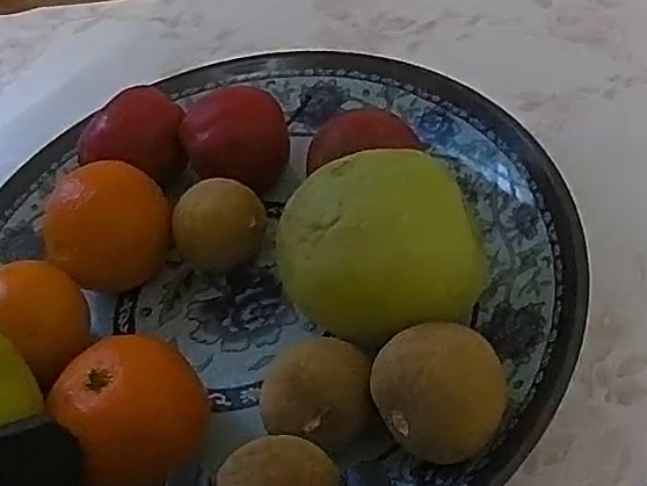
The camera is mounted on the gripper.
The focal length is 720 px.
Input: Moving the patterned plate @ (238, 320) horizontally to reach the green fruit @ (380, 247): right or left?
Output: right
Input: Does the green fruit @ (380, 247) measure more than 4 in in width?
Output: nope
Input: To get to the patterned plate @ (238, 320), does the green fruit @ (380, 247) need to travel up or down in the frame?
Output: down
